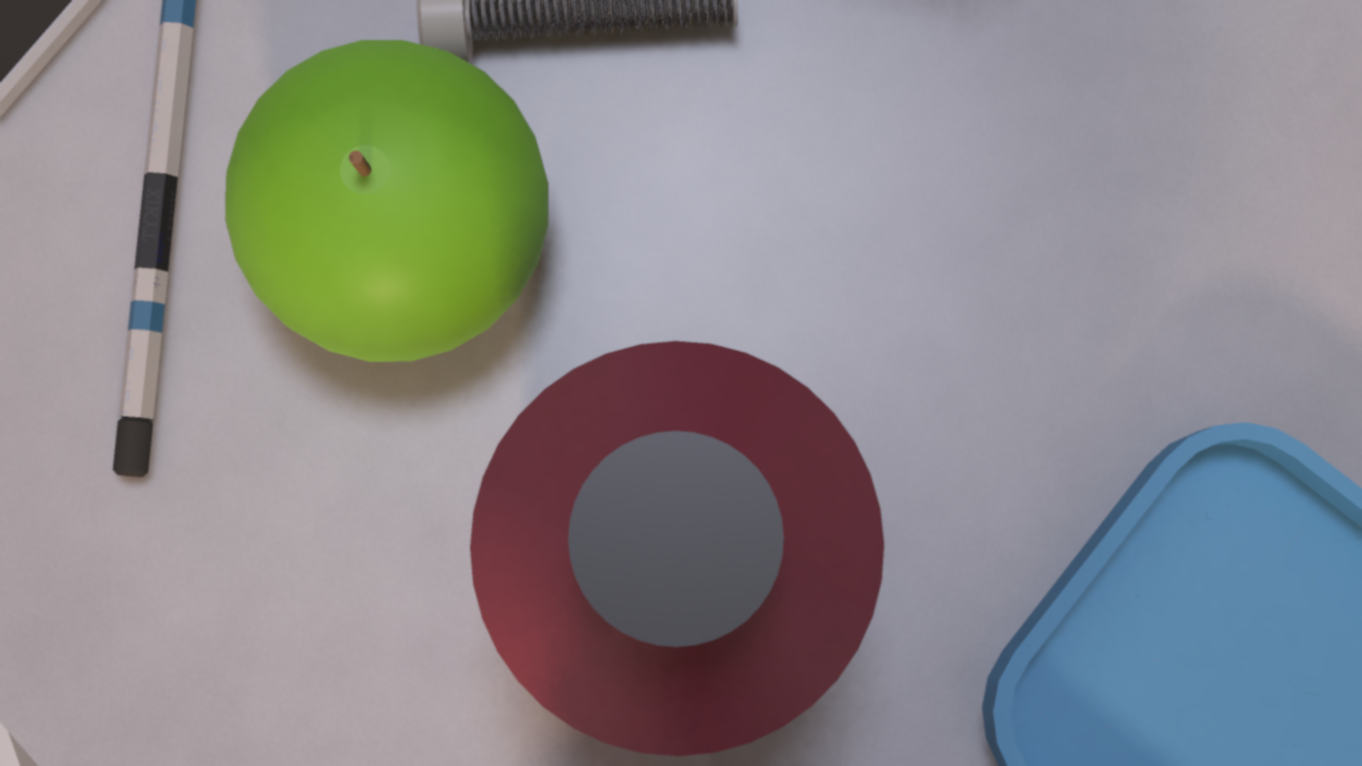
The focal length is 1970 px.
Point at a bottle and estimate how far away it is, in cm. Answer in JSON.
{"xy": [677, 548], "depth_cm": 27.4}
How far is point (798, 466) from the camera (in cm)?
30.3
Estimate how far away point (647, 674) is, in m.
0.30
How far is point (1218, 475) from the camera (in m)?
0.41
